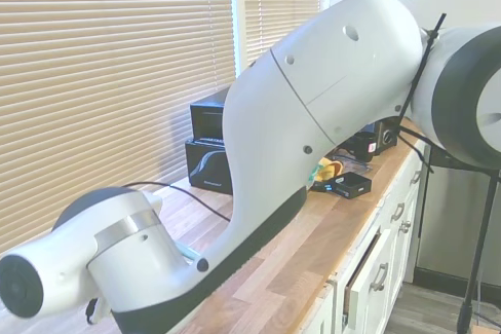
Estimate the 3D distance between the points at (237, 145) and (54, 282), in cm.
23.3
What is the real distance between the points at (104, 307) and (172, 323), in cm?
21.6
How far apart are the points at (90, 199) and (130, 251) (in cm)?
7.2
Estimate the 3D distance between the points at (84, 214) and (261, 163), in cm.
20.6
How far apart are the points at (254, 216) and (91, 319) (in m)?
0.36
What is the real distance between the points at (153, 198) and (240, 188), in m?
0.28
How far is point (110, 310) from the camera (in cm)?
60.9
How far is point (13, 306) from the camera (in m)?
0.41
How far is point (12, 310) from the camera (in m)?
0.42
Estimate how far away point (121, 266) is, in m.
0.42
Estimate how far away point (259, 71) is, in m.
0.34
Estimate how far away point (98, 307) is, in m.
0.59
